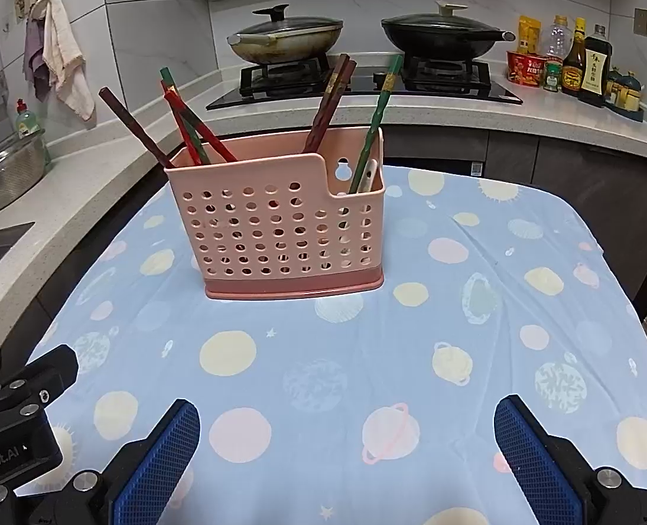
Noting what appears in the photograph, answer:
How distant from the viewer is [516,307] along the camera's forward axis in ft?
1.047

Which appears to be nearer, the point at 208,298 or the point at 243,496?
the point at 243,496

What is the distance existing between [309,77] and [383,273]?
30.33 inches

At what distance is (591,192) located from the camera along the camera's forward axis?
71.1cm

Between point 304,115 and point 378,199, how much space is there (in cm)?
49.5

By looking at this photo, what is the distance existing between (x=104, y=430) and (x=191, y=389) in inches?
3.66

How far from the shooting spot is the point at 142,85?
784 millimetres

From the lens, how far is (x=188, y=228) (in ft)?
1.066

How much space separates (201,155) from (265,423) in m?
0.246

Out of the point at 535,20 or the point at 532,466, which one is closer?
the point at 532,466

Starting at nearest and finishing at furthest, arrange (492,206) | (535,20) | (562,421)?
1. (562,421)
2. (492,206)
3. (535,20)

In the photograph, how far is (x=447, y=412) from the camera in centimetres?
24.5

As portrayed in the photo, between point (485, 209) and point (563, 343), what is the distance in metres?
0.229

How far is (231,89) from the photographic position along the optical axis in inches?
40.84

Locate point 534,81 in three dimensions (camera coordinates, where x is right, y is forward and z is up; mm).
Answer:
(643, 912, 594)

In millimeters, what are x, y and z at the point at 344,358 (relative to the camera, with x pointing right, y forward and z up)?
(17, 295, -79)

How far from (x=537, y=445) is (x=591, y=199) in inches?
36.01

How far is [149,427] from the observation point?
254 mm

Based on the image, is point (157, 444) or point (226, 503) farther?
point (226, 503)

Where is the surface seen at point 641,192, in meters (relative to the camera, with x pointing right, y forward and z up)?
(0.811, 0.668, 0.212)

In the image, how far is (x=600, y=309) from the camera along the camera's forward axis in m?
0.304

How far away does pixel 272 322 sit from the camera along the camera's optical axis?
1.104 feet

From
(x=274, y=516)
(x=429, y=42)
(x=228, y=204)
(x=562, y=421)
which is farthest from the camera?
(x=429, y=42)
